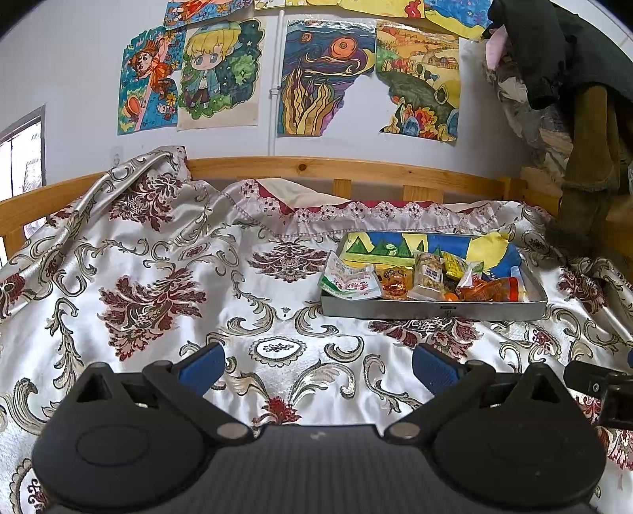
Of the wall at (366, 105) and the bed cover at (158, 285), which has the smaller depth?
The bed cover
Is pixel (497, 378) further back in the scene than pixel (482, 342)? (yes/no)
No
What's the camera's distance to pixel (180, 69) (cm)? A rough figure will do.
About 65 centimeters
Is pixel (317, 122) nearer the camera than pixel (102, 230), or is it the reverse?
Pixel (102, 230)
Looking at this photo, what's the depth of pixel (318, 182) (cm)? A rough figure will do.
About 74 centimeters
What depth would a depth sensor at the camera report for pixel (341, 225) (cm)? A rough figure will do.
About 68 centimeters
